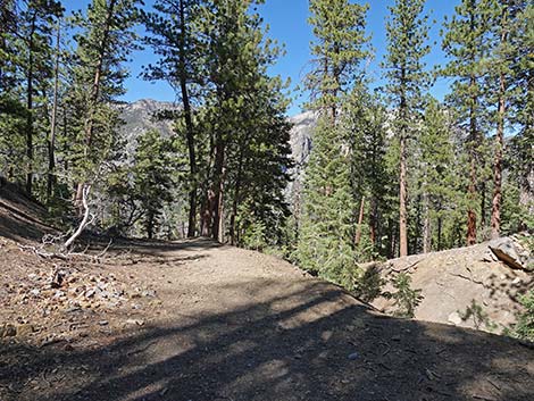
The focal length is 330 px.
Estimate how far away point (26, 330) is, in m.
3.774
